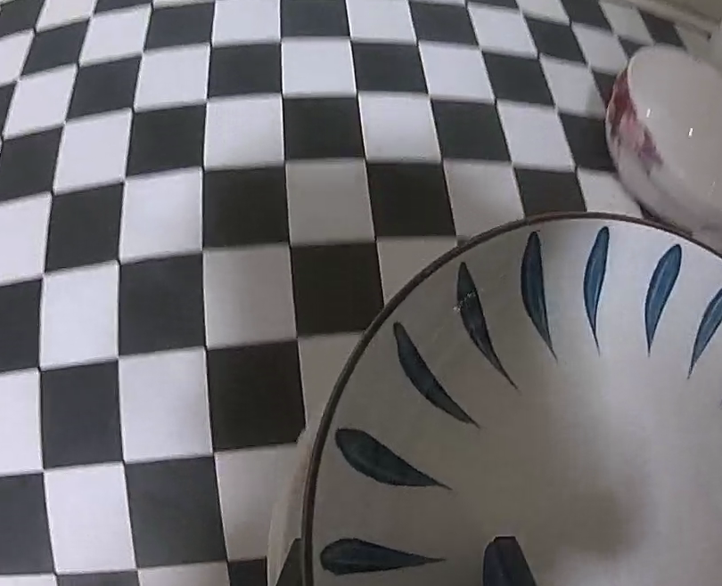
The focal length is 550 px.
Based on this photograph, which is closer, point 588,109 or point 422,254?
point 422,254

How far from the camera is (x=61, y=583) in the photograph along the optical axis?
0.172 m

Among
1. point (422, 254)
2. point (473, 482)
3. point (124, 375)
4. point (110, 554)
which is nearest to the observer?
point (473, 482)

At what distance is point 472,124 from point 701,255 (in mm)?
160

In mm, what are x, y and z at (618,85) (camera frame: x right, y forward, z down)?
(125, 242, -112)

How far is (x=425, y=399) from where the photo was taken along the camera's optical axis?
0.124m

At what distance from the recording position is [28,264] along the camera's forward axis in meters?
0.214

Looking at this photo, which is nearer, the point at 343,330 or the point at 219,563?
the point at 219,563

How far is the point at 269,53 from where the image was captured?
26.9cm

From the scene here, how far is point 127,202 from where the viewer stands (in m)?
0.230

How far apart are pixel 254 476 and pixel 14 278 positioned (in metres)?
0.141

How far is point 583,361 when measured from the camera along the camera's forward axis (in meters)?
0.138

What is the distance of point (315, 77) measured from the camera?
26.7cm

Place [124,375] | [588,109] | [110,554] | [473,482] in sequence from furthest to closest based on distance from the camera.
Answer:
[588,109]
[124,375]
[110,554]
[473,482]

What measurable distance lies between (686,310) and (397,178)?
14.8cm

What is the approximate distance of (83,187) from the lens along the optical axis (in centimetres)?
23.0

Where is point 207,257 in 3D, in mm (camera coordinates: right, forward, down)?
(-65, 226, -16)

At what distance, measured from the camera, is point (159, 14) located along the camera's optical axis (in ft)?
0.893

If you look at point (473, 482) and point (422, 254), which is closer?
point (473, 482)

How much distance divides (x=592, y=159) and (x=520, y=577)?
0.249 metres

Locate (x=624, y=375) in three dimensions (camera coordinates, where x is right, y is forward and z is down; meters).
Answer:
(0.074, 0.139, 0.021)

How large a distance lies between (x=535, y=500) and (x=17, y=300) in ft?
0.720

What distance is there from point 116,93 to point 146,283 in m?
0.112
